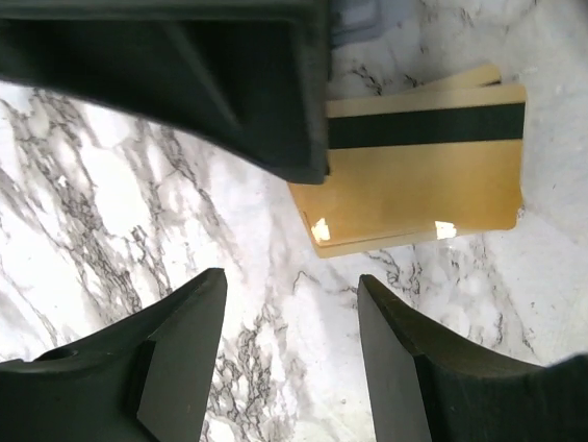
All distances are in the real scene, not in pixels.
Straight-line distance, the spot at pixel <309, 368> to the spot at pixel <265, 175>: 5 inches.
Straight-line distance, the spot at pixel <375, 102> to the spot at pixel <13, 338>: 16 inches.
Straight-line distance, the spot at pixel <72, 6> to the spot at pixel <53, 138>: 8 inches.
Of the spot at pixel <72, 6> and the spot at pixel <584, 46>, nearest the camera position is the spot at pixel <72, 6>.
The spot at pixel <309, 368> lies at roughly 9 inches from the camera.
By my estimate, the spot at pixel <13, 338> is 15 inches from the camera.
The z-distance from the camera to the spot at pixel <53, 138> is 9 inches.
